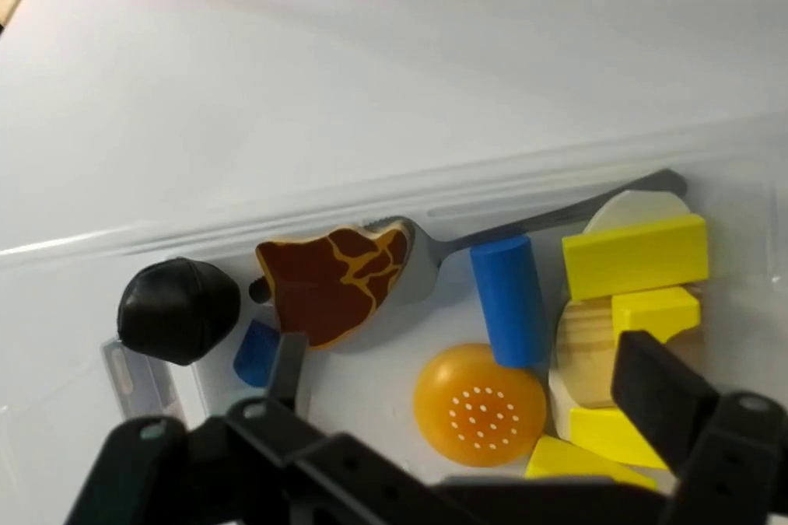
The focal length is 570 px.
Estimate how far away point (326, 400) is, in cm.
34.3
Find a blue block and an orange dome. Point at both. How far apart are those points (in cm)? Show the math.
Blue block: pixel (511, 303), depth ~ 27.5 cm
Orange dome: pixel (481, 412), depth ~ 28.4 cm
Difference across the image ~ 5.6 cm
Depth difference = 28.4 - 27.5 = 0.9 cm
Total distance = sqrt(difference across the image**2 + depth difference**2) = sqrt(5.6**2 + 0.9**2) = 5.7 cm
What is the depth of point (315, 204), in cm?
31.1
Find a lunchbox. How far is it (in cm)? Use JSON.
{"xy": [367, 397], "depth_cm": 33.7}
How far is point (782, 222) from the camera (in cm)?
27.2
